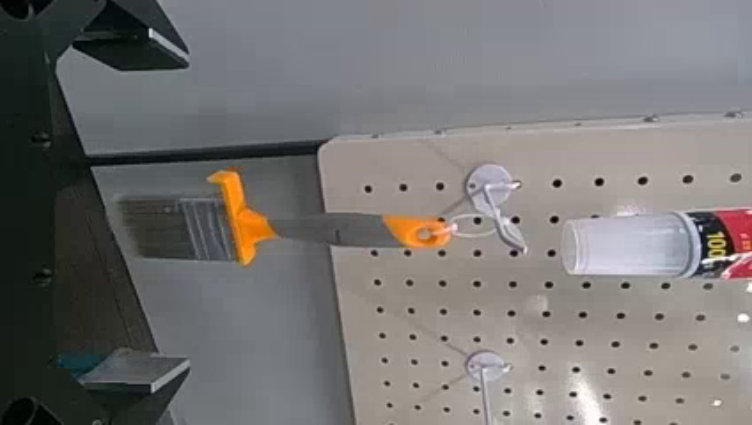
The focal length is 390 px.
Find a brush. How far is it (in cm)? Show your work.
Pixel: (204, 229)
Edges: (121, 210), (450, 229)
Size in pixels = sqrt((450 - 121)^2 + (229 - 210)^2) = 330 px
Actual size ≈ 22.4 cm
Distance from the camera = focal length * actual size / size in pixels = 390 * 22.4 / 330 = 26.5 cm
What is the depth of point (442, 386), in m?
0.375
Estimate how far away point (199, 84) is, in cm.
33.2
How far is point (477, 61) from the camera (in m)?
0.288
